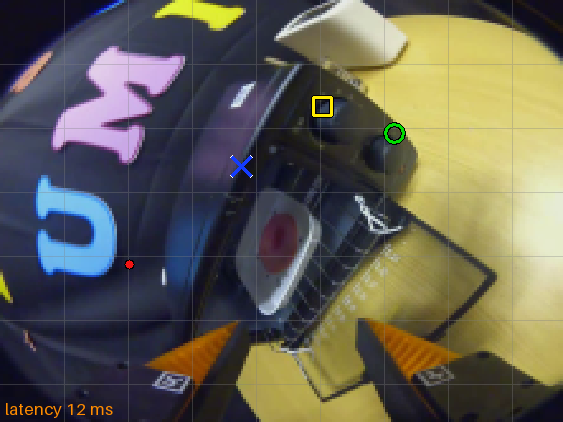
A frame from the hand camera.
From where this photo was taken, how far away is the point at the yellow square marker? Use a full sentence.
The distance between the lens and the point at the yellow square marker is 143mm.

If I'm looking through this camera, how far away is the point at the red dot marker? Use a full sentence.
Measured from the camera, the point at the red dot marker is 629mm away.

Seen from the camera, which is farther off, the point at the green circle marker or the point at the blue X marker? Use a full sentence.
When the point at the green circle marker and the point at the blue X marker are compared by camera distance, the farther is the point at the green circle marker.

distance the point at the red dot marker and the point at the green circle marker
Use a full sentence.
Going straight from the point at the red dot marker to the point at the green circle marker covers 802mm.

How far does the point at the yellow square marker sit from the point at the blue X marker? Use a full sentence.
The segment joining the point at the blue X marker and the point at the yellow square marker has a length of 72mm.

